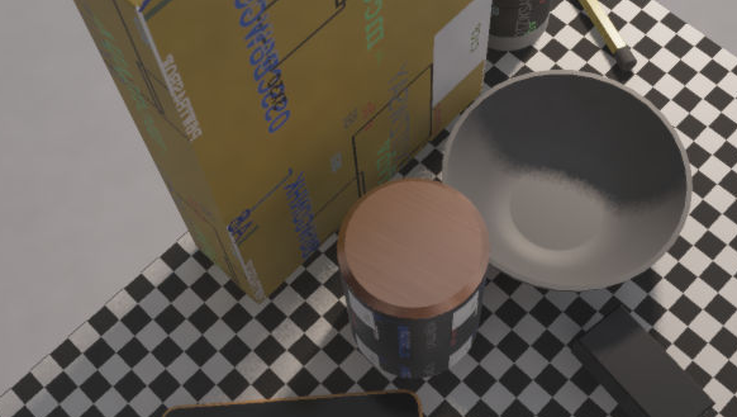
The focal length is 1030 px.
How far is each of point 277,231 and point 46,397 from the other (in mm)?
168

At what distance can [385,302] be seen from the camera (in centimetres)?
48.3

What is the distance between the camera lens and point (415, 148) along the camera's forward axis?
631 mm

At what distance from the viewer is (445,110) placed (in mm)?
627

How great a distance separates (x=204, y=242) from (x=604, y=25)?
0.291m

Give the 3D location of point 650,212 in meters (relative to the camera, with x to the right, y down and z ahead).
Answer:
(0.163, 0.002, 0.596)

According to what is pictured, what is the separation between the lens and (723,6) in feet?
5.817

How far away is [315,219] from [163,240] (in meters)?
1.093

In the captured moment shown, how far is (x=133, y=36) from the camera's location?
367 millimetres

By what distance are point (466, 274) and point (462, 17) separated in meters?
0.149

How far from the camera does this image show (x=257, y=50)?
0.415 meters

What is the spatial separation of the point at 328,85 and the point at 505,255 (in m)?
0.169

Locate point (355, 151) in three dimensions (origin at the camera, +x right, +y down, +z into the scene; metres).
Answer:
(-0.007, -0.031, 0.561)

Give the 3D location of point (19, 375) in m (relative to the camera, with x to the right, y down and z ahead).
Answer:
(-0.527, 0.252, 1.549)

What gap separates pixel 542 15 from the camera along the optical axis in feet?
2.127

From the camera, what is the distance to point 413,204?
504 millimetres

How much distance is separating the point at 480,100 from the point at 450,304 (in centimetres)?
16.0

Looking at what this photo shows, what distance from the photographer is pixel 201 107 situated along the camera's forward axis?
0.411 metres
